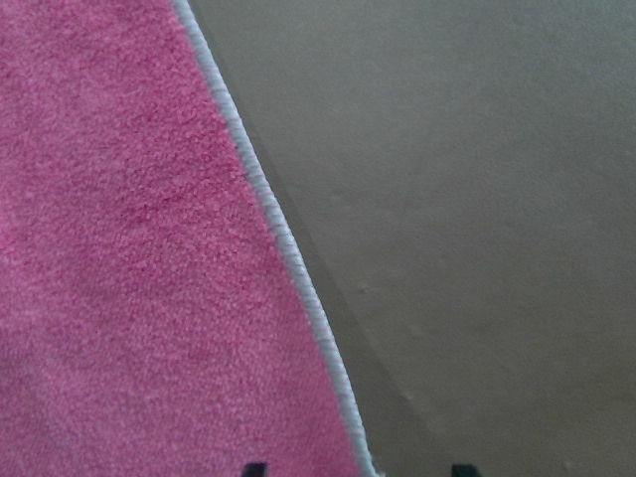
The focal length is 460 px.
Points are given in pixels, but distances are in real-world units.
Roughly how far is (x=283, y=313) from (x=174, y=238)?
5.0 centimetres

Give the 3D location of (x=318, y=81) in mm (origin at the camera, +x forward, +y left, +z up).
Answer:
(172, 0, 58)

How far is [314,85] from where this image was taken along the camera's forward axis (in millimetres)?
172

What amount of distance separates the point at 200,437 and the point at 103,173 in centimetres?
10.6

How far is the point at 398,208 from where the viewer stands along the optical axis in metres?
0.165

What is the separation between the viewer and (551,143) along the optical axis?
0.160m

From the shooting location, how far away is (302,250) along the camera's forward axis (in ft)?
0.550

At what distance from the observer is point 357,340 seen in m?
0.163

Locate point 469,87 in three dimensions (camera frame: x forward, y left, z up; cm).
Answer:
(16.5, -5.4, 5.3)

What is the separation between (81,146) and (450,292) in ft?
0.495

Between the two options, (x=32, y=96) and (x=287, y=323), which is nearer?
(x=287, y=323)

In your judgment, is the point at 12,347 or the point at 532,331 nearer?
the point at 532,331

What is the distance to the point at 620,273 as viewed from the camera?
0.154 metres

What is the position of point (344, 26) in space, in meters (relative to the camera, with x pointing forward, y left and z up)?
(0.173, -0.009, 0.079)

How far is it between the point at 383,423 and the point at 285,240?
0.072 metres

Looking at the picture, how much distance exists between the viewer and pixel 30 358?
6.93 inches

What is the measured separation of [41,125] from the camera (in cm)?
18.4

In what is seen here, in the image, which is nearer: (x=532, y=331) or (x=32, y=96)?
(x=532, y=331)

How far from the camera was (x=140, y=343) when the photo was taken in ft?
0.560
